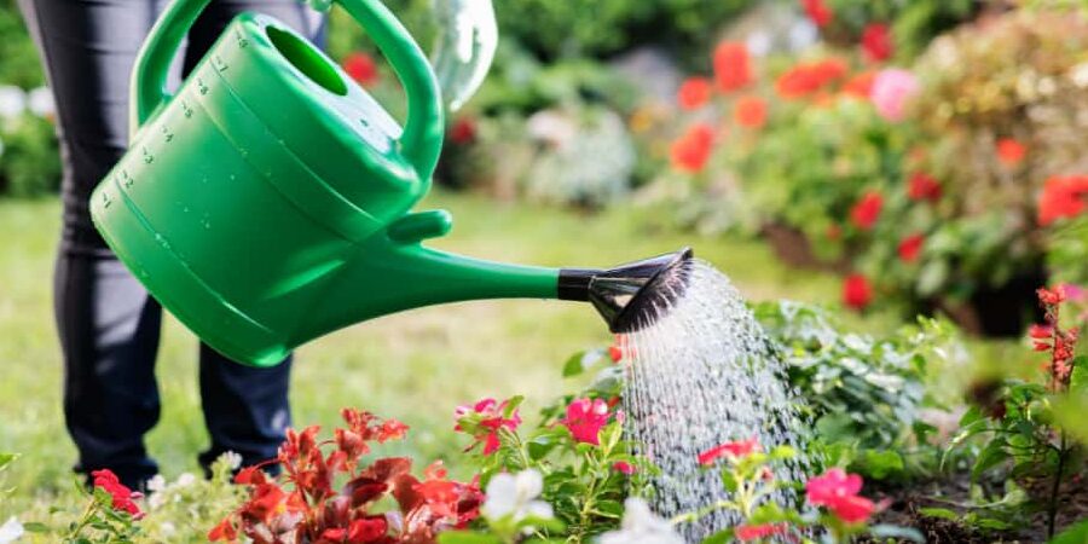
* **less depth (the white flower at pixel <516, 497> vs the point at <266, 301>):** the white flower at pixel <516, 497>
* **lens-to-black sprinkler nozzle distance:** 6 ft
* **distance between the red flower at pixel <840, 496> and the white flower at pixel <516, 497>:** 1 ft
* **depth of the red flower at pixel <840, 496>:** 5 ft
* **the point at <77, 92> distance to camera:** 7 ft
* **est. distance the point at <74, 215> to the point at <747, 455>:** 3 ft
